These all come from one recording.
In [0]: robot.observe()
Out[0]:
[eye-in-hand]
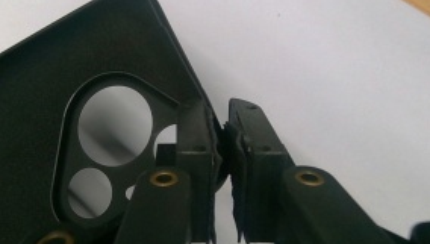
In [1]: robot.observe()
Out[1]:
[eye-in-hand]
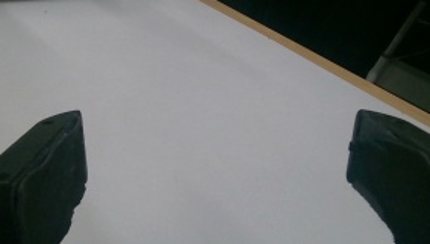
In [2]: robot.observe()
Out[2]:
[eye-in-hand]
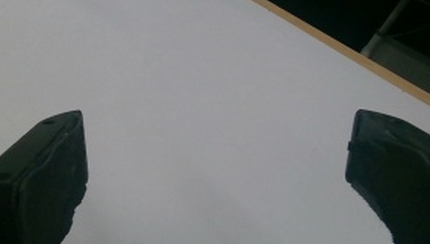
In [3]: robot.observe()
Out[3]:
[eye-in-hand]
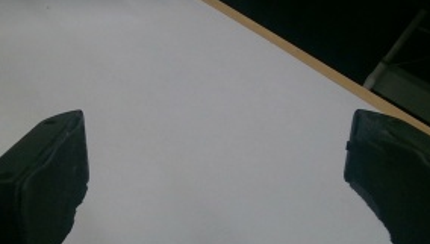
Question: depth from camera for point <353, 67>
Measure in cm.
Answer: Close to 172.8 cm.

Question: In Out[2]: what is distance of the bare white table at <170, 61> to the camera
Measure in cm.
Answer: It's about 28.8 cm away.

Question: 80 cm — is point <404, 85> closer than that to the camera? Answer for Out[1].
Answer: No.

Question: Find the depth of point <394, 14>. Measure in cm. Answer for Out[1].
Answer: Around 154.5 cm.

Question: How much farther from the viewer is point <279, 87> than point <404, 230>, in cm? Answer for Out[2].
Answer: Point <279, 87> is farther by 23.8 cm.

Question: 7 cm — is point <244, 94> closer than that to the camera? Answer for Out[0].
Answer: No.

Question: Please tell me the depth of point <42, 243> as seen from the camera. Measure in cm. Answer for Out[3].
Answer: About 6.8 cm.

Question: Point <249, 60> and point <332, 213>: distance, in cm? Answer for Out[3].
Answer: Around 22.0 cm, point to point.

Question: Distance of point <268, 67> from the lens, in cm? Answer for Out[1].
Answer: The camera is 40.7 cm from point <268, 67>.

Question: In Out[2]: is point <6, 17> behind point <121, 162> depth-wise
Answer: Yes.

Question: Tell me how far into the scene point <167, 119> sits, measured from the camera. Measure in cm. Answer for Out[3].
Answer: 27.3 cm from the camera.

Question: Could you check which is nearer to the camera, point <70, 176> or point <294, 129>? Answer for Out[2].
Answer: The nearer one is point <70, 176>.

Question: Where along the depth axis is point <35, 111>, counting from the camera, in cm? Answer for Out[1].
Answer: It's 23.2 cm away.

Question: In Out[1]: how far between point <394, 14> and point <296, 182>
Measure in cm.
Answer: I'd say 158.6 cm.

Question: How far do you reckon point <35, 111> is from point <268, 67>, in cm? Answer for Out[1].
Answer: Roughly 27.0 cm.

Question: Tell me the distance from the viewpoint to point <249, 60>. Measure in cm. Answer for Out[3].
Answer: 41.4 cm or so.

